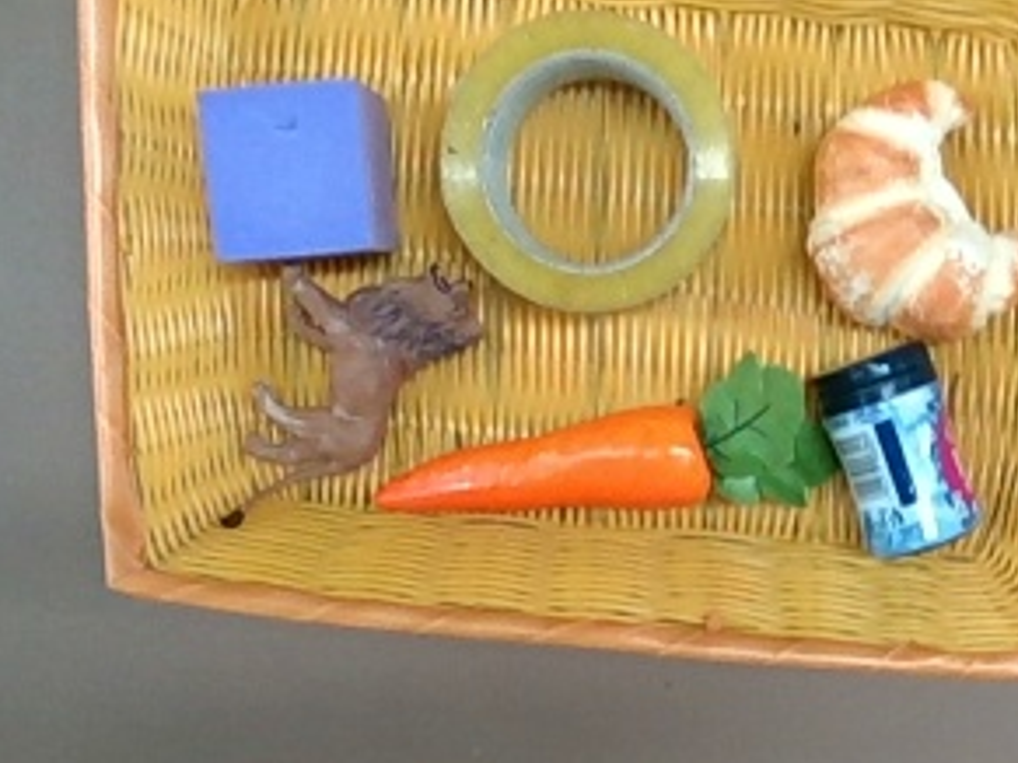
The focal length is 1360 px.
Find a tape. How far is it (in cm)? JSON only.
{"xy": [533, 61], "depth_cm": 50.8}
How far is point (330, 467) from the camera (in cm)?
55.8
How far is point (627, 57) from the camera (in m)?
0.509
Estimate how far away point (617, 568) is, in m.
0.544
